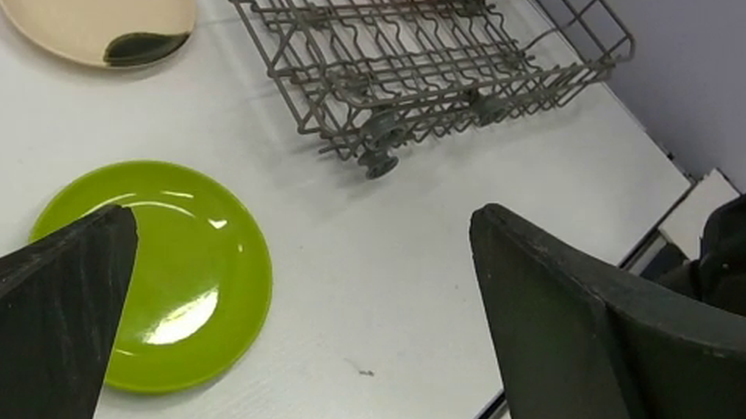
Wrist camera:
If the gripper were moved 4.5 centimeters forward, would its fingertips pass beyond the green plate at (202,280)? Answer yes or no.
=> no
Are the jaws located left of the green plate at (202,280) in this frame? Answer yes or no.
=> no
